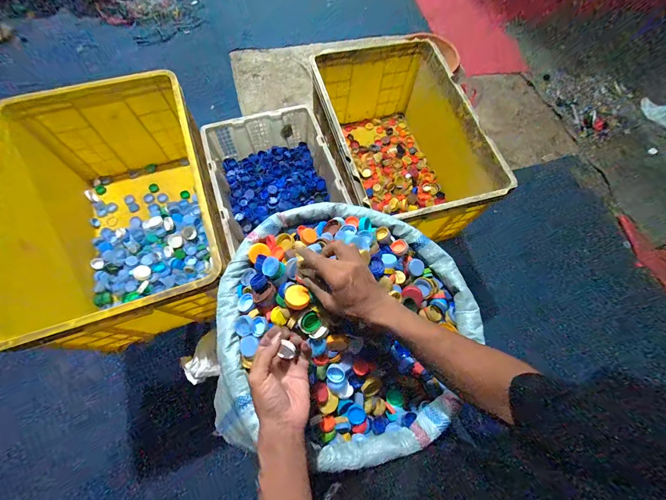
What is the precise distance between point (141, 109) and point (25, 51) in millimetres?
1918

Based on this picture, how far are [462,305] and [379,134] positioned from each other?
0.89 metres

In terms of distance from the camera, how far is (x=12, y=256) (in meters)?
0.70

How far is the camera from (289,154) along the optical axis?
3.307 feet

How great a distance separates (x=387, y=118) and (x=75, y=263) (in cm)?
118.1

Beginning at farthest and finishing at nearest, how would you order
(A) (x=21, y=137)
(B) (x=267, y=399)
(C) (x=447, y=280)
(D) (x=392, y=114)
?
1. (D) (x=392, y=114)
2. (A) (x=21, y=137)
3. (C) (x=447, y=280)
4. (B) (x=267, y=399)

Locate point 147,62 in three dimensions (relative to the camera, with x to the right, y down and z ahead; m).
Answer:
(-1.297, -1.314, 2.016)

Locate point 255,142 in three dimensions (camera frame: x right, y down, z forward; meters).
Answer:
(-0.262, -0.362, 0.970)

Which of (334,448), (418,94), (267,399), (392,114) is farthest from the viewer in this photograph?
(392,114)

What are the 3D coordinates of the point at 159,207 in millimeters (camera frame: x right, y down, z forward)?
(-547, -133, 908)

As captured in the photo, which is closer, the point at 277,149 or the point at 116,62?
the point at 277,149

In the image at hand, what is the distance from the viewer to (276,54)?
1.89m

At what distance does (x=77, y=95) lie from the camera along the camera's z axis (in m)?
0.74

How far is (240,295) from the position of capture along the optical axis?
0.49 meters

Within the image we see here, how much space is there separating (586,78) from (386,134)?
165.0cm

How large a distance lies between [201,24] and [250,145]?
6.014 feet

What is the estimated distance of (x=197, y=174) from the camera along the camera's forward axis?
0.64 m

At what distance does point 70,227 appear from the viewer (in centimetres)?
83.5

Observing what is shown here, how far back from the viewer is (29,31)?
5.899 ft

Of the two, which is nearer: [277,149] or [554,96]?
[277,149]

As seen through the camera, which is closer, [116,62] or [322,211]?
[322,211]

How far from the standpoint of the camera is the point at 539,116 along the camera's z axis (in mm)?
1695

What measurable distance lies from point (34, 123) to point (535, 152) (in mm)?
2173
